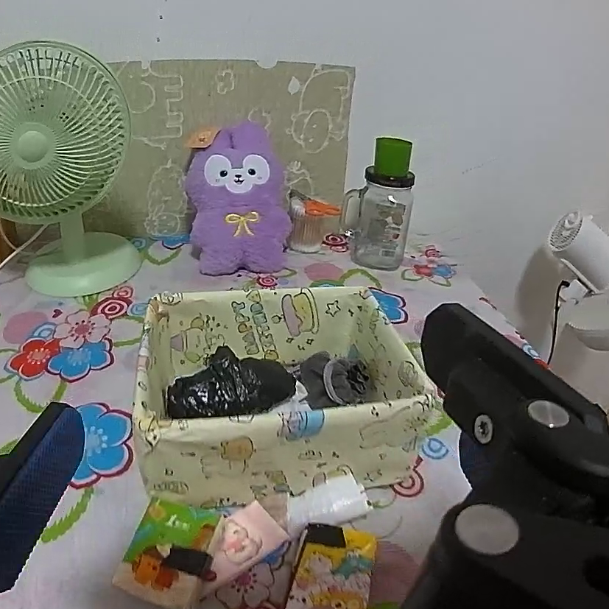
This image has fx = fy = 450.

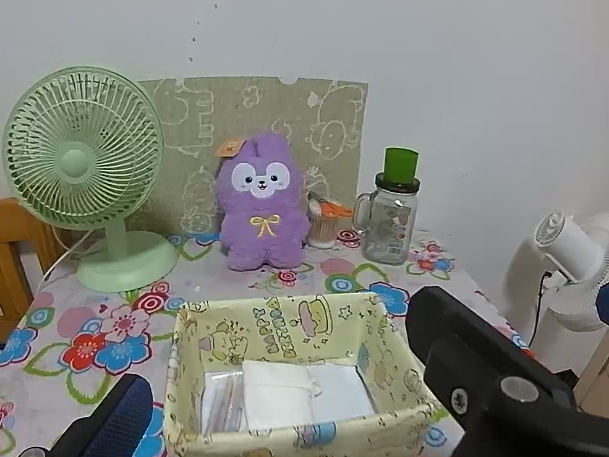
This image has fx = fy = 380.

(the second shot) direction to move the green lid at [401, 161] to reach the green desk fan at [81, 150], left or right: left
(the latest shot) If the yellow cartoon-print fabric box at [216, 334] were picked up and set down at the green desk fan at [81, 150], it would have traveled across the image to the left.
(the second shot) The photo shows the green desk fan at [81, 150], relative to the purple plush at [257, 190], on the left.
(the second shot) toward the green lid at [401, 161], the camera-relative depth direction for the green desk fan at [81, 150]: farther
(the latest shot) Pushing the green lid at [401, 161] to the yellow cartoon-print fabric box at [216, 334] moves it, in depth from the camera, closer
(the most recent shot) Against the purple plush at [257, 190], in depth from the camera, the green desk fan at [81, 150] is closer.
